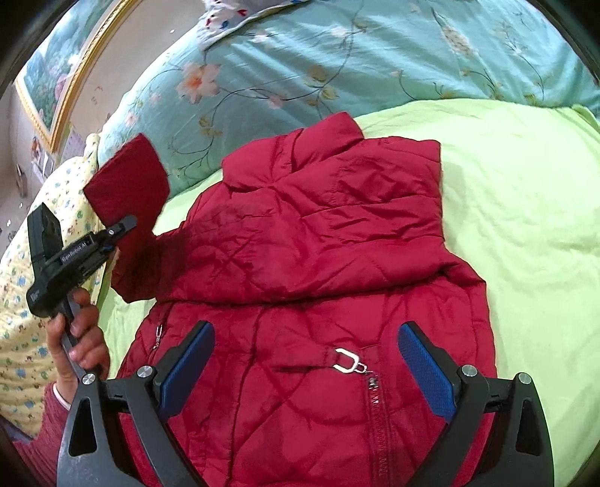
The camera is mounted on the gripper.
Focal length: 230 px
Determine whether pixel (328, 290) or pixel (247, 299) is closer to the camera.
Pixel (328, 290).
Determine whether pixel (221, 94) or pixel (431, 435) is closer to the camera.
Pixel (431, 435).
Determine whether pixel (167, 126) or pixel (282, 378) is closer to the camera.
Pixel (282, 378).
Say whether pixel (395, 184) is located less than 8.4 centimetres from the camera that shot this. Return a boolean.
False
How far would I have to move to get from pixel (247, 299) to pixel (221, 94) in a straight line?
41.1 centimetres.
